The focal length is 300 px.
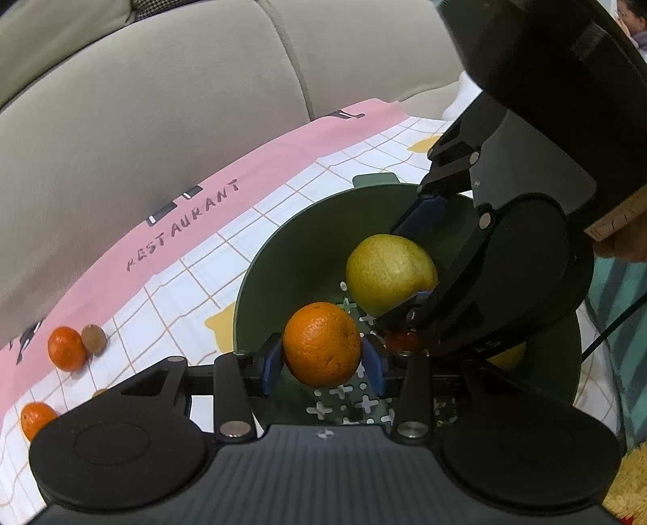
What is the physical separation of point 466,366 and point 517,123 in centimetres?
9.5

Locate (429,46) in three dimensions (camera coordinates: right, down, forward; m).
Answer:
(0.258, -0.547, 0.562)

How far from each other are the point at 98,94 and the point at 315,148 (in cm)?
31.1

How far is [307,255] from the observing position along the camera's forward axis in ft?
0.661

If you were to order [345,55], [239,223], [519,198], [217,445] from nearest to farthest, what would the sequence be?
1. [217,445]
2. [519,198]
3. [239,223]
4. [345,55]

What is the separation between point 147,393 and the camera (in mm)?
76

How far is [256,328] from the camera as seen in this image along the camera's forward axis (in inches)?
5.91

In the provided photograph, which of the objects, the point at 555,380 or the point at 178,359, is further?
the point at 555,380

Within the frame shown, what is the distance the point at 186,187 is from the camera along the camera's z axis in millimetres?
371

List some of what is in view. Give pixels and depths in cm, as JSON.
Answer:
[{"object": "green colander", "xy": [290, 250], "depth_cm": 18.7}, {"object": "orange", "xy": [322, 343], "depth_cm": 13.0}]

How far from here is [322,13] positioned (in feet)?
1.305

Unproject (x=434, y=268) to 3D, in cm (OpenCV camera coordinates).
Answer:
(7.2, 0.0, 19.0)

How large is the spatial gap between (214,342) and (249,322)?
0.093 meters

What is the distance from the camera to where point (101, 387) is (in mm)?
200

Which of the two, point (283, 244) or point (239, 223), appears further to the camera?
point (239, 223)

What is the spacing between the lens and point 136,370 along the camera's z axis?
20.9 cm

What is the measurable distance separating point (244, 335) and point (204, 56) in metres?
0.401

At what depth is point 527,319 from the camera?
7.6cm
